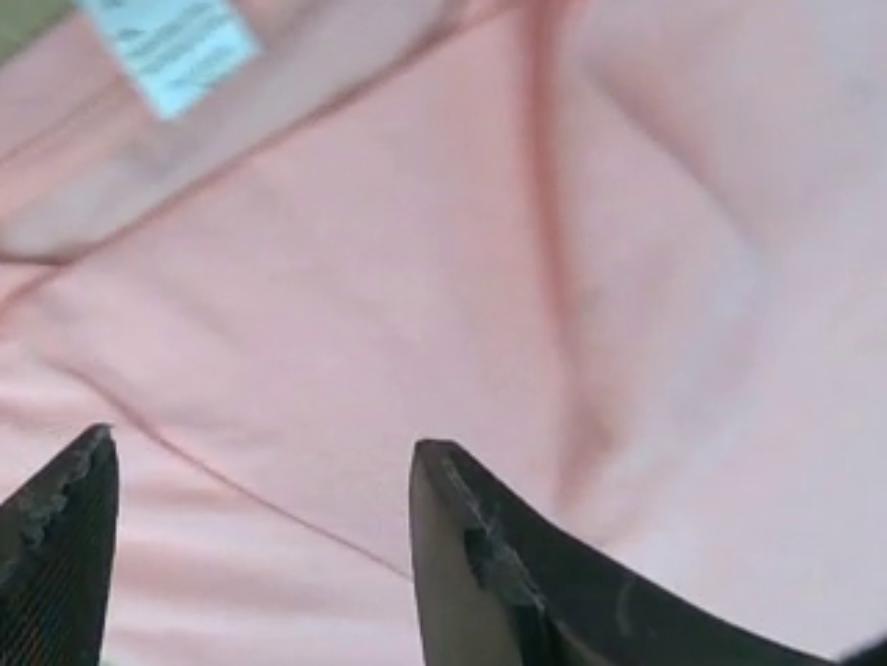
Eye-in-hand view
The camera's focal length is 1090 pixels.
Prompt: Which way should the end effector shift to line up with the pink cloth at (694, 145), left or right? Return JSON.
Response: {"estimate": "right"}

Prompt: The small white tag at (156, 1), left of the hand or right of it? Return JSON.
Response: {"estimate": "left"}

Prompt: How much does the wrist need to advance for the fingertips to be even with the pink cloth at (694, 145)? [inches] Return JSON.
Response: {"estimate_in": 5.1}

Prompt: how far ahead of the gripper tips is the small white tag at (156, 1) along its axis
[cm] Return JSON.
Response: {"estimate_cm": 11.4}

